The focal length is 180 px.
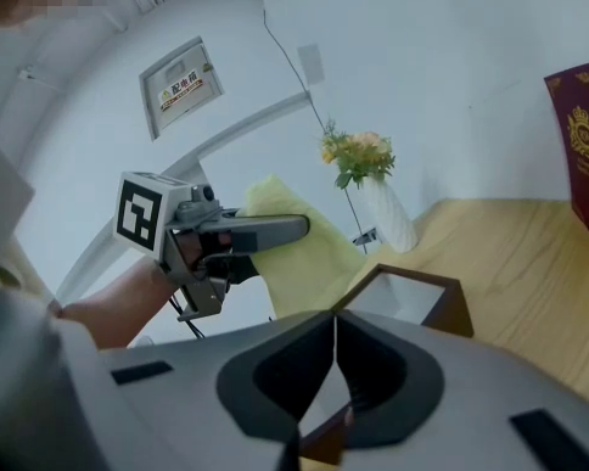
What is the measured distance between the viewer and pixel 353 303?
0.228 m

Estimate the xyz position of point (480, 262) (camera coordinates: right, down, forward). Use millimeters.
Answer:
(291, 51, 201)

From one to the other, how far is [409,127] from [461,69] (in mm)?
255

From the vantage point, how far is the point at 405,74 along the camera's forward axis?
0.328m

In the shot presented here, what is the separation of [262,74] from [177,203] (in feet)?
3.247

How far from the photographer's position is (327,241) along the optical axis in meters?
0.198

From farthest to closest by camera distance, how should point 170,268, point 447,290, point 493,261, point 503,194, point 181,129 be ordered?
1. point 181,129
2. point 503,194
3. point 493,261
4. point 170,268
5. point 447,290

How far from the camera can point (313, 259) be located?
0.201 metres

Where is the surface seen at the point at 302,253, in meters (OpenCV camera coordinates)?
(0.008, 0.020, 0.199)

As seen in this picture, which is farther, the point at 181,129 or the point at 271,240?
the point at 181,129

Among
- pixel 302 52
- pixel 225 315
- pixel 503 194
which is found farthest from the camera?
pixel 225 315

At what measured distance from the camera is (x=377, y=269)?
238mm

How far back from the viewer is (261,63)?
749 millimetres

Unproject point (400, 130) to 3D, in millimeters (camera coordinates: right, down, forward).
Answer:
(345, -353, 486)

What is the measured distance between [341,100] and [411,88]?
0.482 metres

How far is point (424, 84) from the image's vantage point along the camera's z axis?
29.6cm

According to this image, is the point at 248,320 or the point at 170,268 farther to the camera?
the point at 248,320

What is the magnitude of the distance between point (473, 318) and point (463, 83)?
1.468 feet

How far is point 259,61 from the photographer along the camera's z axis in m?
0.747

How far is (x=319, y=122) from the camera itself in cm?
84.4

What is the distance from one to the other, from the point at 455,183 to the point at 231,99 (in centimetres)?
103.2

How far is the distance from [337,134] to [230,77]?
0.889 metres

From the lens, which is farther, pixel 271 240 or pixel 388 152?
pixel 388 152
